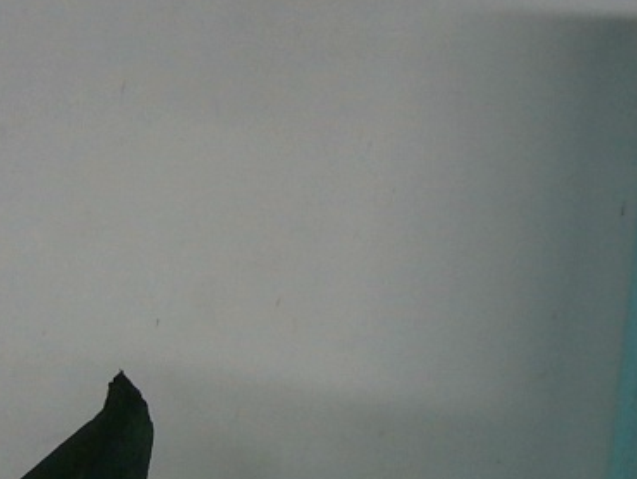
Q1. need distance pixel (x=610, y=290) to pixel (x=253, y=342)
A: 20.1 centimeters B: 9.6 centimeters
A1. B

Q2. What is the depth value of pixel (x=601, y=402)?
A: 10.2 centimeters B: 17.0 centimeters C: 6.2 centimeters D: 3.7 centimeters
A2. B

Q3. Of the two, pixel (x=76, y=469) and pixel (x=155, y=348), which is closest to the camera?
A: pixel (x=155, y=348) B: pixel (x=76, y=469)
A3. B

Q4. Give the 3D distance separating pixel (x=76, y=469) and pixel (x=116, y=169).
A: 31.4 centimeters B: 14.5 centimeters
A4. B

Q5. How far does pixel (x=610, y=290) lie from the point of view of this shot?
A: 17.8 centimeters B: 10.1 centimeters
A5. A

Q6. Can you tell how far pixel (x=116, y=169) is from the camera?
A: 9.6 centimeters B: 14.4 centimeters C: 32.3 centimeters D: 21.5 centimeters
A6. D

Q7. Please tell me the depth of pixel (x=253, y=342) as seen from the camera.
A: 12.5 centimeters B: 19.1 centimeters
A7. B

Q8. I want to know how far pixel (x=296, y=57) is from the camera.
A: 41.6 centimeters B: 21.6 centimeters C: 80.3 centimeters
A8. B

